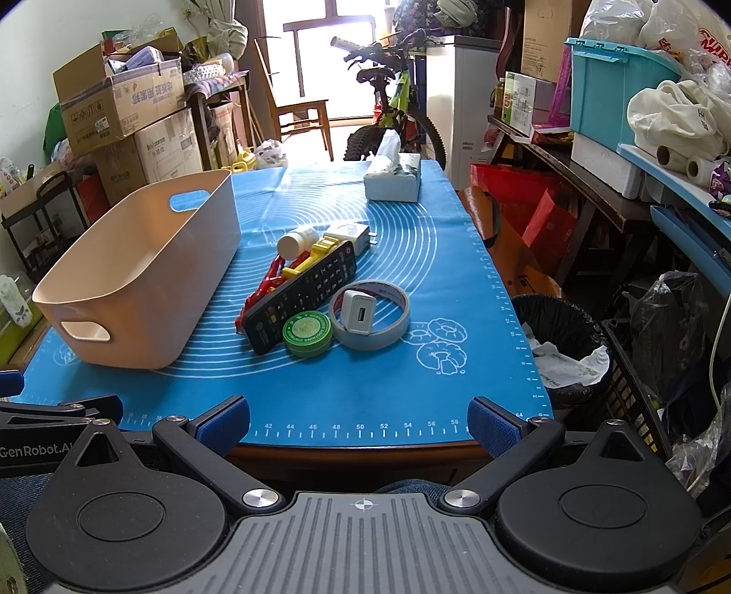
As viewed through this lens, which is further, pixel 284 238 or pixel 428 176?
pixel 428 176

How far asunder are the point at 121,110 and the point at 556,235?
1.404 m

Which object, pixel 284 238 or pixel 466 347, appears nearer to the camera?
pixel 466 347

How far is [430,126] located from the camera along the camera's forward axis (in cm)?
148.7

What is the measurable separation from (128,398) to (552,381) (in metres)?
0.608

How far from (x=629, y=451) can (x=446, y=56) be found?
1.843 metres

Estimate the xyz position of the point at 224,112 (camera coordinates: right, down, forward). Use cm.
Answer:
(-76.8, -102.9, 157.0)

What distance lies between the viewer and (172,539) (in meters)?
0.039

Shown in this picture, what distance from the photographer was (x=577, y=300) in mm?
800

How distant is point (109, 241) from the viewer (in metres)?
0.407

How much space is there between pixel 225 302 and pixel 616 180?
2.788 feet

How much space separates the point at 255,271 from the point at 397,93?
114.4 cm

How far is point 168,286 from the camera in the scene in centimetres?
29.9

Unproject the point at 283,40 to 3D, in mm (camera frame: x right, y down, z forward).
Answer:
(-747, -2401, 2453)

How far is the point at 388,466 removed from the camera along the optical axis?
251 millimetres

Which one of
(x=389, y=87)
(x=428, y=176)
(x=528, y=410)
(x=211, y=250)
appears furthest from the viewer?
(x=389, y=87)

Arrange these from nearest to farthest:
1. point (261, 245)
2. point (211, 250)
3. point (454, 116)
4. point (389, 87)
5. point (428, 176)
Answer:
point (211, 250), point (261, 245), point (428, 176), point (389, 87), point (454, 116)

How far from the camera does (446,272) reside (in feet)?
1.393

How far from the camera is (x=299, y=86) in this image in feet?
9.189

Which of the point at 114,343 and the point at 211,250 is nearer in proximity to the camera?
the point at 114,343

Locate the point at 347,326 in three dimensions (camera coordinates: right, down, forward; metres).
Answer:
(-0.016, 0.027, 0.313)

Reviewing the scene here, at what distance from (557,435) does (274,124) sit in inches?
91.25

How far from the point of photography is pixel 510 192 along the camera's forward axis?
1.104 m
